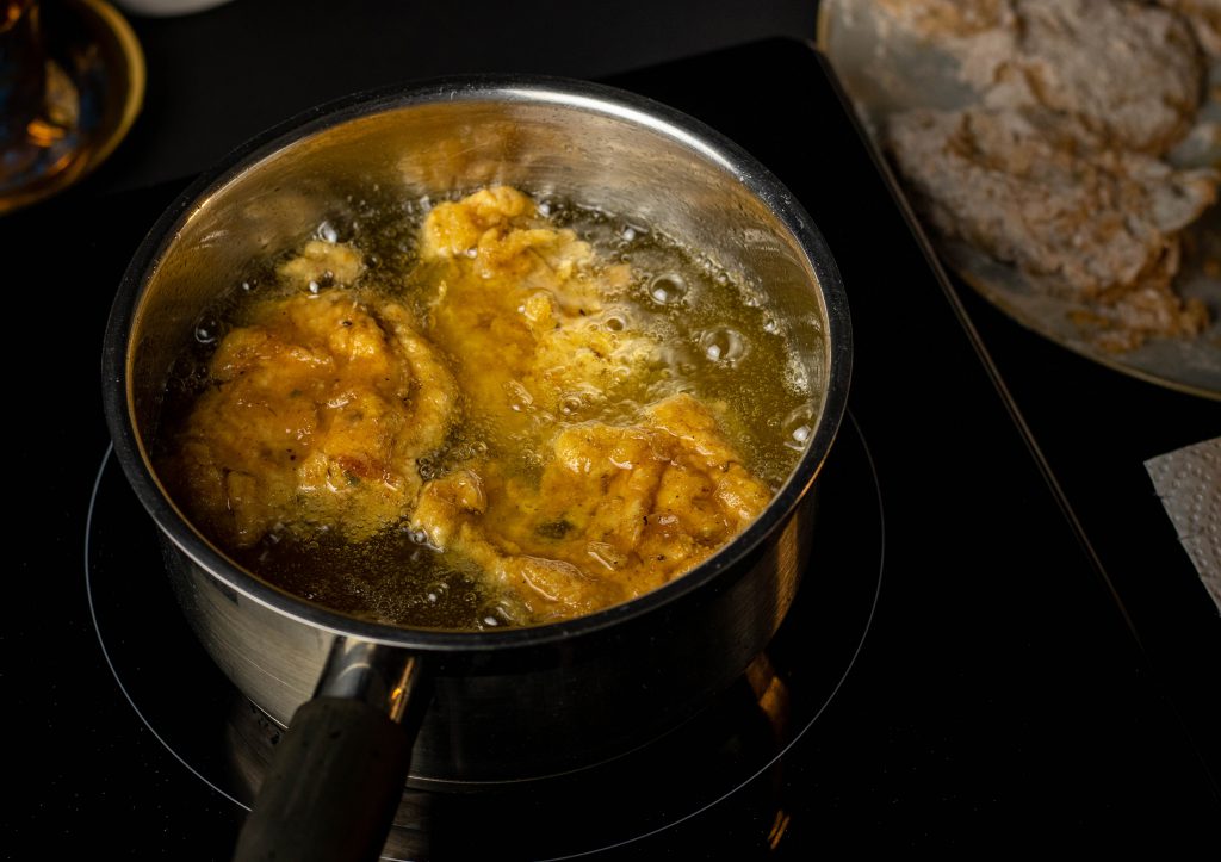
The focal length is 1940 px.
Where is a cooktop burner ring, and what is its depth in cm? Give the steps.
Pixel: (231, 704)
Endpoints: (103, 655), (848, 673)
Apparent size = √((848 - 103)² + (673 - 655)²) = 745 px
Real size ≈ 19.5 cm
Distance = focal length × real size / apparent size = 1940 × 19.5 / 745 = 50.8 cm
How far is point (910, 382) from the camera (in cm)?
57.1
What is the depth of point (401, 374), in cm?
51.1
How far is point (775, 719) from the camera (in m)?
0.506
